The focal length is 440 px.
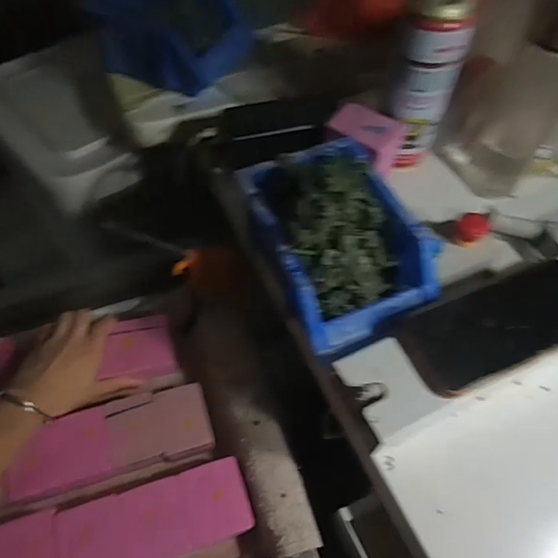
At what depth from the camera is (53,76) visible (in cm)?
70.7

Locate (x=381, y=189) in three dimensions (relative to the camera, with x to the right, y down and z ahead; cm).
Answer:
(8.8, -7.4, 40.1)

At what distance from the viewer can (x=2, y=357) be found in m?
0.476

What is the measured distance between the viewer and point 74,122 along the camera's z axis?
65.7 cm

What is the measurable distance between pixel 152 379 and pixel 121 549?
17.9 centimetres

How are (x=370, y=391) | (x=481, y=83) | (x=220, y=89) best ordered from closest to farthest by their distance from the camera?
(x=370, y=391)
(x=481, y=83)
(x=220, y=89)

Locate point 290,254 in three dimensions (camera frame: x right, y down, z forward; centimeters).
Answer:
(0.8, -1.7, 36.1)

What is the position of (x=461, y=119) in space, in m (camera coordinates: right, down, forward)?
(0.209, -0.178, 0.545)

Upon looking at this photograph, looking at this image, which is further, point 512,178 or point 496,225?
point 512,178

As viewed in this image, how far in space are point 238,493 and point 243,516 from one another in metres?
0.021

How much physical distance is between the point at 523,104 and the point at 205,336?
403 millimetres

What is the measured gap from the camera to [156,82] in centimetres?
59.1

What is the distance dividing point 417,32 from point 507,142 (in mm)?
155

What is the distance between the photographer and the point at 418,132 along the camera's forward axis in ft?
1.658

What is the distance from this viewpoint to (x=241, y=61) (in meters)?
0.630

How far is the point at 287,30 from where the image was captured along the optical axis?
26.31 inches

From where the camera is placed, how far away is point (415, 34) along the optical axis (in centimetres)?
43.7

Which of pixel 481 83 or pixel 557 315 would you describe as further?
pixel 481 83

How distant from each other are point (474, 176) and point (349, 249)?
0.259 meters

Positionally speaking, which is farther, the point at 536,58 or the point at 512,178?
the point at 512,178

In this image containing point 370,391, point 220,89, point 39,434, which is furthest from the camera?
point 220,89

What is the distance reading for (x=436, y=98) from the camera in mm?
472
